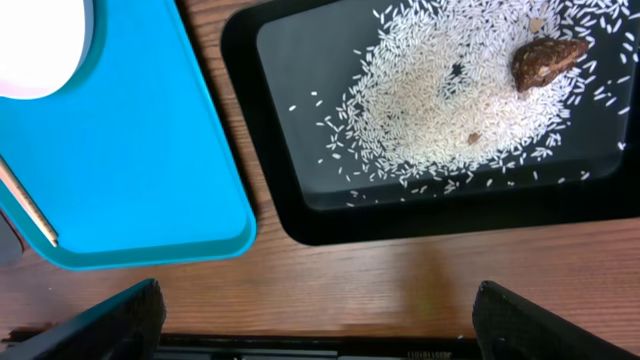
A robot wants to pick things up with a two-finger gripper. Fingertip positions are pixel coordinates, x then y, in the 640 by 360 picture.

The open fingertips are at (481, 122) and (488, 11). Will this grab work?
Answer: No

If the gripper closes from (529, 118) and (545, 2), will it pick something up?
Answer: Yes

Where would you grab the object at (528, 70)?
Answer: [[532, 103], [556, 19]]

